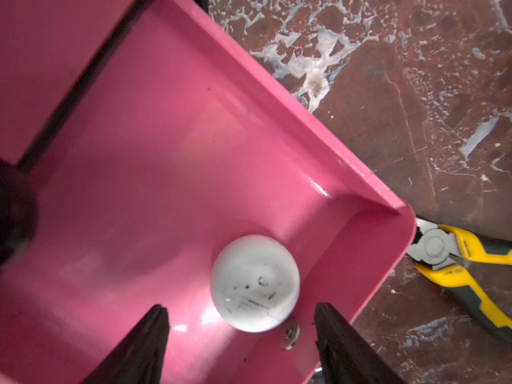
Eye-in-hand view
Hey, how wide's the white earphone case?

~4.7cm

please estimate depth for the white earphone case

~11.1cm

